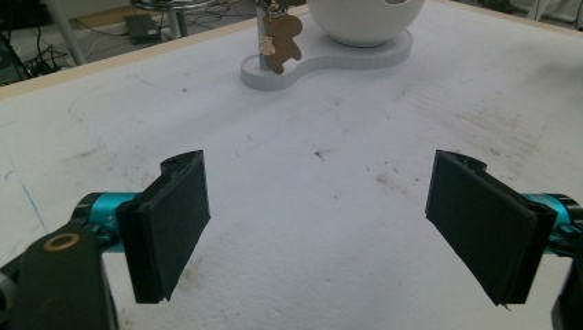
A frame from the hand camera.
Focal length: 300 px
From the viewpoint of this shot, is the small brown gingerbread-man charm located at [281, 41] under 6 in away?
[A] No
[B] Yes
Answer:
A
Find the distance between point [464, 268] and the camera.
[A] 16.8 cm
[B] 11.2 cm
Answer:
A
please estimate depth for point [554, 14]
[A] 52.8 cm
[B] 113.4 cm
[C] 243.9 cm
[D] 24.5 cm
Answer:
C
